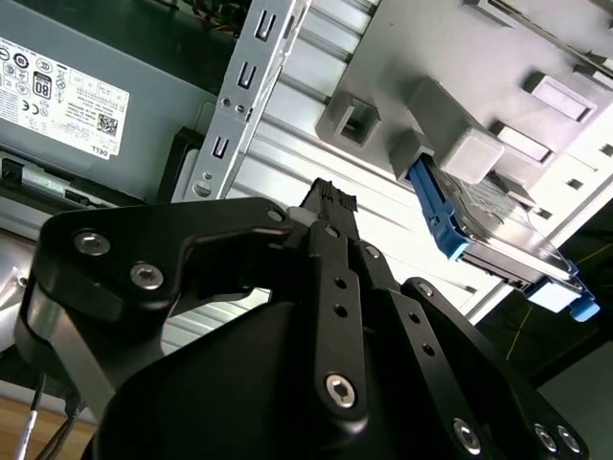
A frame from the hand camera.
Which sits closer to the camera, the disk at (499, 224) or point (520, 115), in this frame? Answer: the disk at (499, 224)
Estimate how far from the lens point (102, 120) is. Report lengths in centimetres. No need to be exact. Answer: 20 cm
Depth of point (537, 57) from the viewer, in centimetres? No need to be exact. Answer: 31 cm
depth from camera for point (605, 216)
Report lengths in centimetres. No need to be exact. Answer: 124 cm
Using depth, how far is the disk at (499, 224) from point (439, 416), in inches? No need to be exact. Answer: 9 in
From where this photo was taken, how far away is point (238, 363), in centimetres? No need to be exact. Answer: 7 cm
